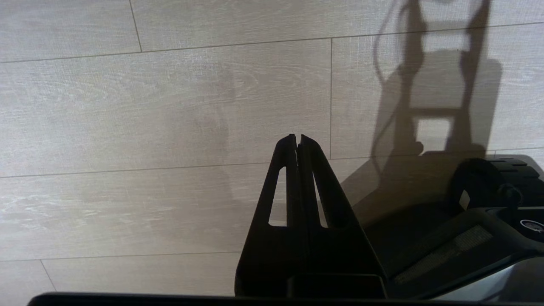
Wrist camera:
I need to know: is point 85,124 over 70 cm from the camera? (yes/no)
No
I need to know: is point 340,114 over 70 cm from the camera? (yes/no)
No
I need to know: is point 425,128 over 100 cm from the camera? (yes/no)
No
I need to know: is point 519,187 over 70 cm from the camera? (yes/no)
No
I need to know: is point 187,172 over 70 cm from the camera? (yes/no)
No
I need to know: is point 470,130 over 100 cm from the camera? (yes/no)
No
